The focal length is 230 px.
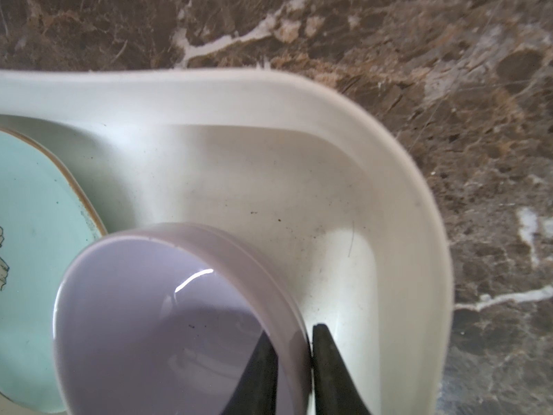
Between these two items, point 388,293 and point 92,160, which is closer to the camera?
point 388,293

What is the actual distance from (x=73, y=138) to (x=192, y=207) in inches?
3.99

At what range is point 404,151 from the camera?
0.368ft

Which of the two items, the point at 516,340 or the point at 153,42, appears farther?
the point at 153,42

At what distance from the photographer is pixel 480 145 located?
0.102 meters

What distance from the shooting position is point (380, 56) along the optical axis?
111mm

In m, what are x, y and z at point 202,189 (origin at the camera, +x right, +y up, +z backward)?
(-0.045, 0.010, -0.149)

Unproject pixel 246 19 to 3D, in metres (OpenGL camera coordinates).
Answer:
(-0.016, 0.097, -0.129)

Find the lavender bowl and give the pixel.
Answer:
(161, 323)

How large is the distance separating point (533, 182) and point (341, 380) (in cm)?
12.0

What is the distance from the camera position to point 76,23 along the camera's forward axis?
0.166 metres

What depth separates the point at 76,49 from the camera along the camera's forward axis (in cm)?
16.9

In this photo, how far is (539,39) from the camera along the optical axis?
90 millimetres

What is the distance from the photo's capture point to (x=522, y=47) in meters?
0.092

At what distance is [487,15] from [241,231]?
15.6cm

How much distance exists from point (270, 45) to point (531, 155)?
13.7cm

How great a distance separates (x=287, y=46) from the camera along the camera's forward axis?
12.4 centimetres

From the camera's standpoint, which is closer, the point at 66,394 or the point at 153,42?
the point at 66,394
